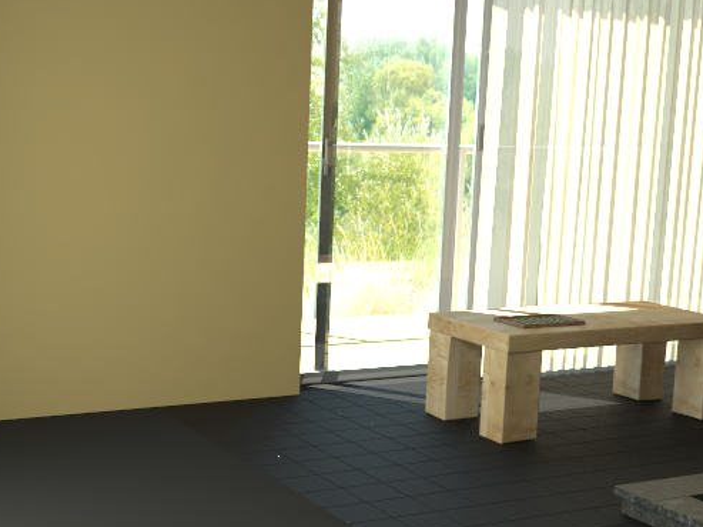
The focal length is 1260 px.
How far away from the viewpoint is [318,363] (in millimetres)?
5446

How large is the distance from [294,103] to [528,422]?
1549 millimetres

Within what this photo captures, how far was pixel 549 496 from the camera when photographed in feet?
13.0

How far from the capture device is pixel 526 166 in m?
5.63

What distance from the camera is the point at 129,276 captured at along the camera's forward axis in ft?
15.7

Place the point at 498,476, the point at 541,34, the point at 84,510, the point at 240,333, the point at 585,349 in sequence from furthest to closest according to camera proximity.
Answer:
1. the point at 585,349
2. the point at 541,34
3. the point at 240,333
4. the point at 498,476
5. the point at 84,510

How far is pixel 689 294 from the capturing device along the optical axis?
6.22 meters

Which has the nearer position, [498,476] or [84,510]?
[84,510]

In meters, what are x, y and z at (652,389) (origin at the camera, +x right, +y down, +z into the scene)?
(1.27, 0.53, 5.39)

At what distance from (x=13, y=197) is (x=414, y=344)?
6.54 feet

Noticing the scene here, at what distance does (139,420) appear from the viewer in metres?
4.68

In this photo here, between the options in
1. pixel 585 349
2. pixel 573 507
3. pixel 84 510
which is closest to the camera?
pixel 84 510

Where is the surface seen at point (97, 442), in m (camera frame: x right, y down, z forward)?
(-0.89, 0.62, 4.36)

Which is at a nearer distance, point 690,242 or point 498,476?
point 498,476

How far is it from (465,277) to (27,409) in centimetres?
214

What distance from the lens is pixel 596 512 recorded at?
3839mm

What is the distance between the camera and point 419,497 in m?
3.90

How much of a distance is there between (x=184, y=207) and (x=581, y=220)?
1.94m

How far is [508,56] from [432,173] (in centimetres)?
60

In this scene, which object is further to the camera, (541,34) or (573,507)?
(541,34)

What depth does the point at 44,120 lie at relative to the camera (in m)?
4.54

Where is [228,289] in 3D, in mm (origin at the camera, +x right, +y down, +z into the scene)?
(-487, 102, 4995)

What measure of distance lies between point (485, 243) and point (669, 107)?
119 centimetres
